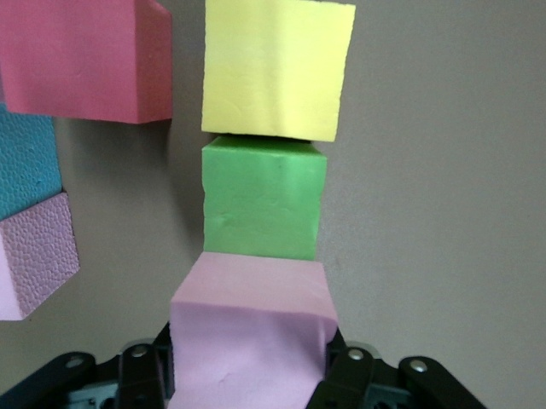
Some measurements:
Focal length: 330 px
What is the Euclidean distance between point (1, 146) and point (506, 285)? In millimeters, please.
roughly 340 mm

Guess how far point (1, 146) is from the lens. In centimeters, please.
roughly 16.5 cm

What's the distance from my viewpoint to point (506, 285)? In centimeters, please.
roughly 25.3 cm

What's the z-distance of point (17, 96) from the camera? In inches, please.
roughly 5.7 in

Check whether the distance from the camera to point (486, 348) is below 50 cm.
yes

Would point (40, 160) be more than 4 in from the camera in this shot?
yes

